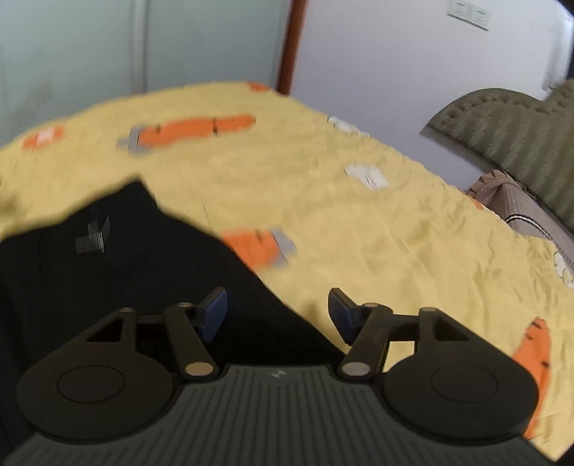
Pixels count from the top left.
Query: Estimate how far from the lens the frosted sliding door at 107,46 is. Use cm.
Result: ~55.5cm
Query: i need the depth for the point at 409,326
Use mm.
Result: ~83mm
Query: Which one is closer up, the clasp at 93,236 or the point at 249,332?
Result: The point at 249,332
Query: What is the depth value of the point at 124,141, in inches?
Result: ~14.3in
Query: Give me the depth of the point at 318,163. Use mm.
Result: ~384mm
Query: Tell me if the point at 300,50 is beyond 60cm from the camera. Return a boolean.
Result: True
